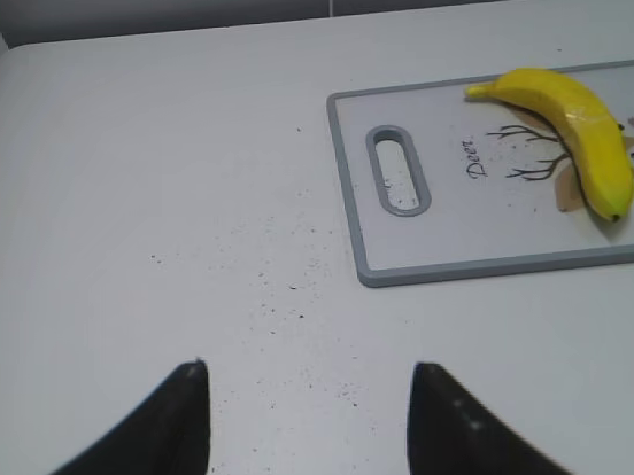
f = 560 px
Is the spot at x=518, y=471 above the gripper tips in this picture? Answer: no
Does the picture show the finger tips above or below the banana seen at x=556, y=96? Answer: below
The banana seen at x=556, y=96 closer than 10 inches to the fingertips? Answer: no
